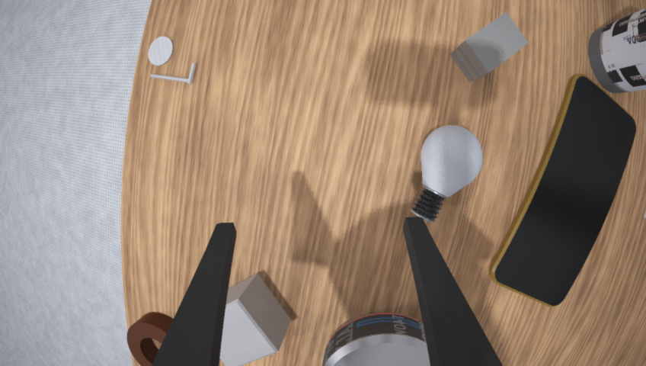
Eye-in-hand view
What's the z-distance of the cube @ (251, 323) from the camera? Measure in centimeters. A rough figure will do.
17 cm
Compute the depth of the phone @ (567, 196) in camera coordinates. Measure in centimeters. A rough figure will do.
18 cm
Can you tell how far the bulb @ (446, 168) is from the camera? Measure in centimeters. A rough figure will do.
16 cm
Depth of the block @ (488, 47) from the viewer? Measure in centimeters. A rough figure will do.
15 cm
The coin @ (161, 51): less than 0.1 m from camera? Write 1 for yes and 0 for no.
0
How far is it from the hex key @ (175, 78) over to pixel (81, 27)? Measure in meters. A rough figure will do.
1.35 m
